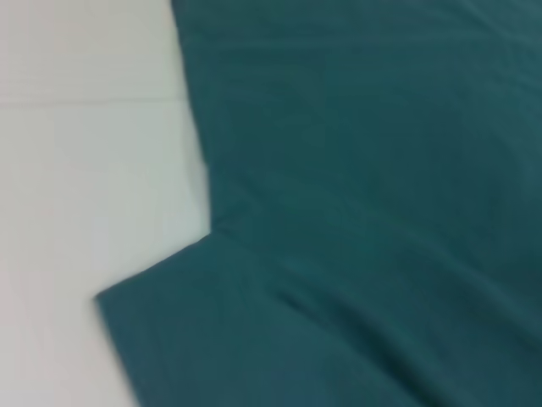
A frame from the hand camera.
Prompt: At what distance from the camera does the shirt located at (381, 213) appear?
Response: 0.330 m, roughly.

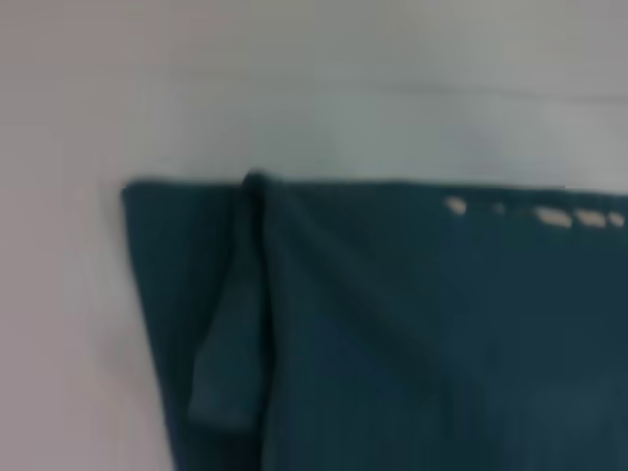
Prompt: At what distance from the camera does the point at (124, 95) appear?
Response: 0.345 m, roughly.

